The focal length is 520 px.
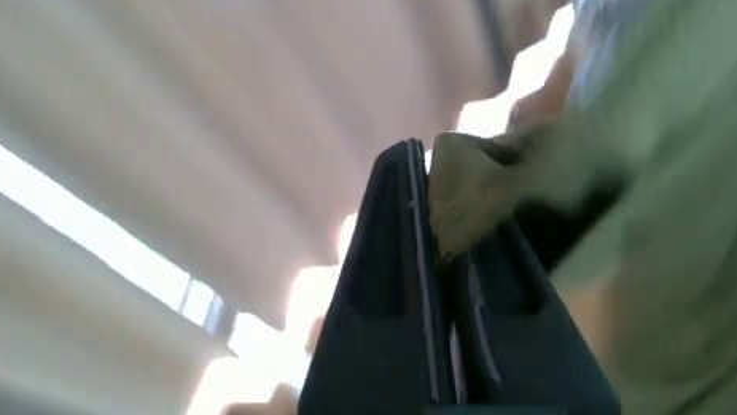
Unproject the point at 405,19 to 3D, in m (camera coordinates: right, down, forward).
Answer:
(0.068, -0.360, 0.985)

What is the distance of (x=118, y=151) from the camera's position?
78.3 cm

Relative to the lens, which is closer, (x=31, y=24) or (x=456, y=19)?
(x=31, y=24)

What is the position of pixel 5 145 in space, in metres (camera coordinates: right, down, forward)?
(-0.457, -0.079, 0.668)

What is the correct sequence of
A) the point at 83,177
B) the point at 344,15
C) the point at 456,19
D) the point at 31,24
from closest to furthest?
the point at 31,24, the point at 83,177, the point at 344,15, the point at 456,19

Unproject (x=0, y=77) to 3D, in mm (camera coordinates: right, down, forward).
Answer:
(-452, -161, 647)

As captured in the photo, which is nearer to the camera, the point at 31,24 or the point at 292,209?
the point at 31,24

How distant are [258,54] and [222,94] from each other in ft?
0.283

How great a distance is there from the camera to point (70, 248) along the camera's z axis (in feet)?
2.572

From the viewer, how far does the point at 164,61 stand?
0.757 m

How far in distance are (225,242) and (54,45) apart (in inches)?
17.23

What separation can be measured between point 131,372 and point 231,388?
0.247m

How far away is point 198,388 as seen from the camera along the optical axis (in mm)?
1102

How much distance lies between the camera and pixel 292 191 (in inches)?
39.83

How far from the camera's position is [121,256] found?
845 millimetres

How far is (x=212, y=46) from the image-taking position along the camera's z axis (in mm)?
786

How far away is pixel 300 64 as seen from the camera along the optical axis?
889 mm

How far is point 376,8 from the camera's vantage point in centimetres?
93.1

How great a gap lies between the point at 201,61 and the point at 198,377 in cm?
64.0

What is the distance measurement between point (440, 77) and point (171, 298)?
692 millimetres

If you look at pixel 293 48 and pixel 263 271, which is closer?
pixel 293 48

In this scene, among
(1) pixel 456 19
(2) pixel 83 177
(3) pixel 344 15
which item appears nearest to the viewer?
(2) pixel 83 177

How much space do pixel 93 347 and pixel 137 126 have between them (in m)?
0.411
